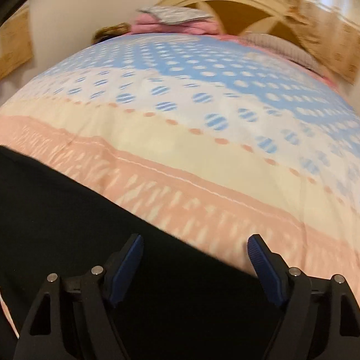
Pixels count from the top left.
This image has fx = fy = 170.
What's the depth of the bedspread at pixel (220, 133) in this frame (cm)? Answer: Around 19.1 cm.
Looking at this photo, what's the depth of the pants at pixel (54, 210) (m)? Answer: Around 0.117 m.
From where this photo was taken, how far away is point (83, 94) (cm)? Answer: 25.5 cm or so.
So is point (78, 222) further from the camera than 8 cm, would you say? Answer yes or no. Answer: Yes.
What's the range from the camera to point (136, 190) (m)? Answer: 0.140 m.
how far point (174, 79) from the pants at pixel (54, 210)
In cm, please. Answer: roughly 28.6 cm
